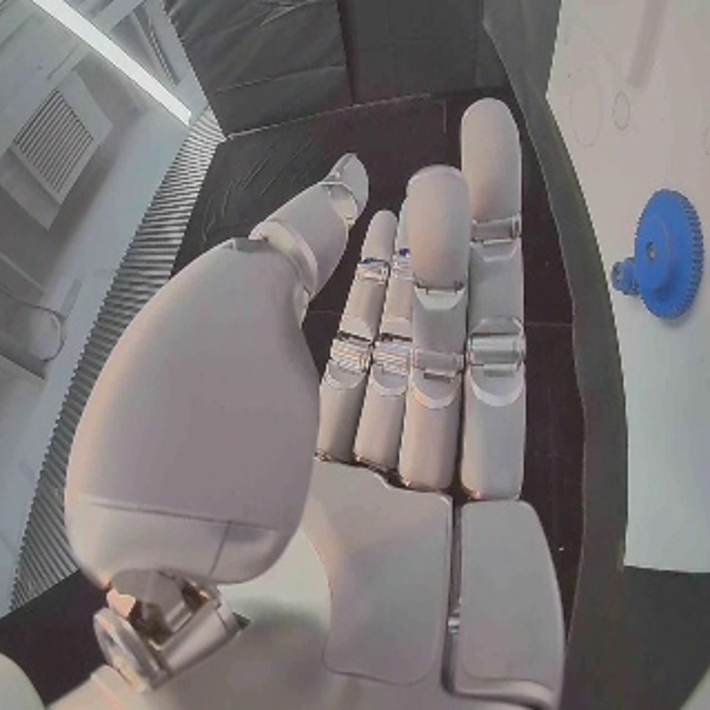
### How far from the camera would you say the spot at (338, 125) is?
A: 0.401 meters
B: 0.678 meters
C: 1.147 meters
C: 1.147 meters

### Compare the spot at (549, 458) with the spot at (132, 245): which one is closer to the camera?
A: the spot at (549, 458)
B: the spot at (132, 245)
A: the spot at (549, 458)

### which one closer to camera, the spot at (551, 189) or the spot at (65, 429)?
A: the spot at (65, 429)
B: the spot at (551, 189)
B: the spot at (551, 189)

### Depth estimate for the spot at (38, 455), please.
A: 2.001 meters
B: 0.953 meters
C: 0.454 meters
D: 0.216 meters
B: 0.953 meters

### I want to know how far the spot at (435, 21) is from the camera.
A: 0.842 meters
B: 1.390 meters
A: 0.842 meters

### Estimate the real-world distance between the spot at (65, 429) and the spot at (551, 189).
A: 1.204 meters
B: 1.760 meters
B: 1.760 meters

